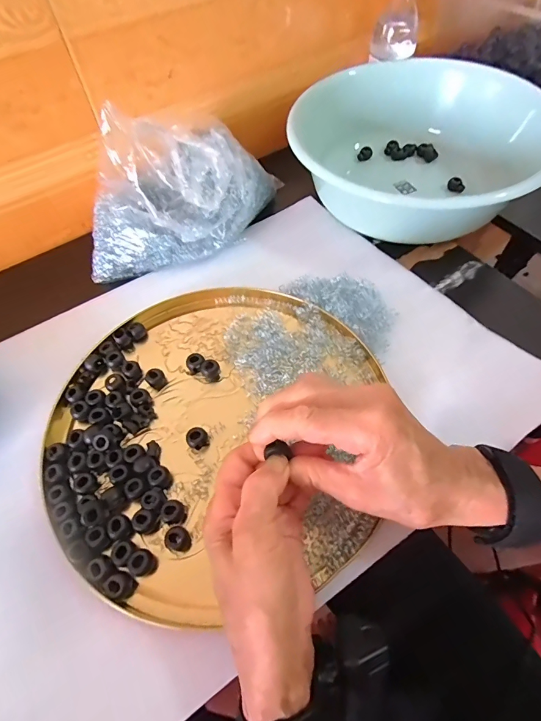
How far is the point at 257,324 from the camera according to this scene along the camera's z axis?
1.275 feet

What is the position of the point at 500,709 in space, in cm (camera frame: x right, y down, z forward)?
(20.1, 30.6, 33.9)

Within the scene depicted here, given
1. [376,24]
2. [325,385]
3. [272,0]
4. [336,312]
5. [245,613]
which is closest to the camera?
[245,613]

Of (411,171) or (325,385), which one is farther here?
(411,171)

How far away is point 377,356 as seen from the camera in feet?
1.23

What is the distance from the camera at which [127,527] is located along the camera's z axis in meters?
0.29

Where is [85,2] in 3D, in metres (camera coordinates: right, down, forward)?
(-0.166, -0.322, 0.347)

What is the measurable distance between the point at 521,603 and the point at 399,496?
55.9 centimetres

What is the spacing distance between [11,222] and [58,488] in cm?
32.3

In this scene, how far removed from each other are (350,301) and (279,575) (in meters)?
0.27

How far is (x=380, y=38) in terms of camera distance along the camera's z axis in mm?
521

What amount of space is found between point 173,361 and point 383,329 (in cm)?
20.9

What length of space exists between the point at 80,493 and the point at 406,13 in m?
0.66

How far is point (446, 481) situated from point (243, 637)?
139 mm

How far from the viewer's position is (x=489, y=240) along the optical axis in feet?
1.65

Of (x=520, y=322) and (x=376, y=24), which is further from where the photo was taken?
(x=376, y=24)

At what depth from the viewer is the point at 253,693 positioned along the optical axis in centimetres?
19.9

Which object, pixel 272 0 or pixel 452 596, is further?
pixel 272 0

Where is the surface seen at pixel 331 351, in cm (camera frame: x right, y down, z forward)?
(5.8, -0.9, 37.2)

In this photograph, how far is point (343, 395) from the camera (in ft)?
0.77

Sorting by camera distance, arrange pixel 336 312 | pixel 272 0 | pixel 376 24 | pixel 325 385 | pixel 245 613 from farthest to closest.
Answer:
pixel 376 24, pixel 272 0, pixel 336 312, pixel 325 385, pixel 245 613

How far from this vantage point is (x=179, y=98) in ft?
1.47

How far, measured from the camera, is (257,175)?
0.45 meters
